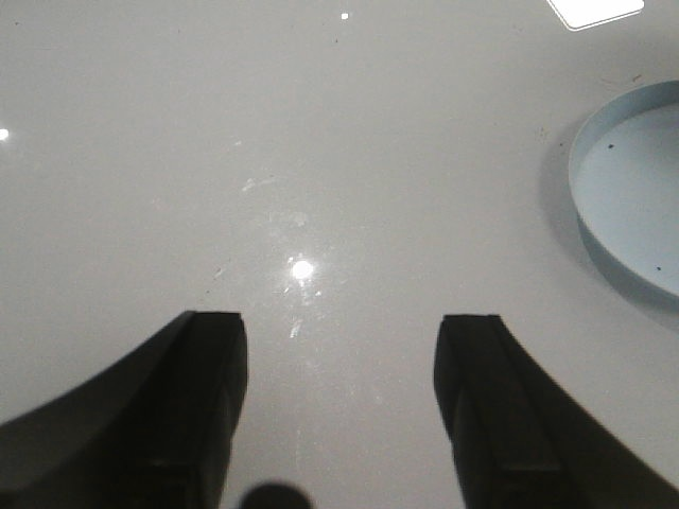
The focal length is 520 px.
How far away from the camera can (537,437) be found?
0.255ft

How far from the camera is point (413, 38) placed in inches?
19.33

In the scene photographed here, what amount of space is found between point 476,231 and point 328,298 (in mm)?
117

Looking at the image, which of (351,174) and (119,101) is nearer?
(351,174)

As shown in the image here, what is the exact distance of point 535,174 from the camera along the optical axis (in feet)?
1.292

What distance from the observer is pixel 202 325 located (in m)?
0.109

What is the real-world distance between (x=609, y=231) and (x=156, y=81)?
42.3 centimetres

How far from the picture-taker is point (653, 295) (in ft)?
1.093

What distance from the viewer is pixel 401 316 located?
352 mm

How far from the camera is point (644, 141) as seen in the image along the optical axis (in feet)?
1.292

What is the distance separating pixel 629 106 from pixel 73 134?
48.0 cm

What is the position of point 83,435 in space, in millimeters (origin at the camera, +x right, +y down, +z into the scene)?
(-35, 28, 71)

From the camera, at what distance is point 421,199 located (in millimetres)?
397

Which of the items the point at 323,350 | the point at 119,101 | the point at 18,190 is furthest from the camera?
the point at 119,101

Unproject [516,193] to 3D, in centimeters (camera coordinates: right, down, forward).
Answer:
(13.1, -2.8, 38.8)

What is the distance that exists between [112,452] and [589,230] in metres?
0.342

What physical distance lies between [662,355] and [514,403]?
287 mm

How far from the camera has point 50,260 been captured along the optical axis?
0.420 metres

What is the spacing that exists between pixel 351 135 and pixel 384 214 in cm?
8.6

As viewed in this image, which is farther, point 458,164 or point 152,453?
point 458,164

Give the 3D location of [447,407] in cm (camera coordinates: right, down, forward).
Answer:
(2.1, 3.5, 10.3)

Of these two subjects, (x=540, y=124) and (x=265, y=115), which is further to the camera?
(x=265, y=115)

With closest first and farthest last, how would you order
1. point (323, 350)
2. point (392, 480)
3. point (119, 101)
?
1. point (392, 480)
2. point (323, 350)
3. point (119, 101)
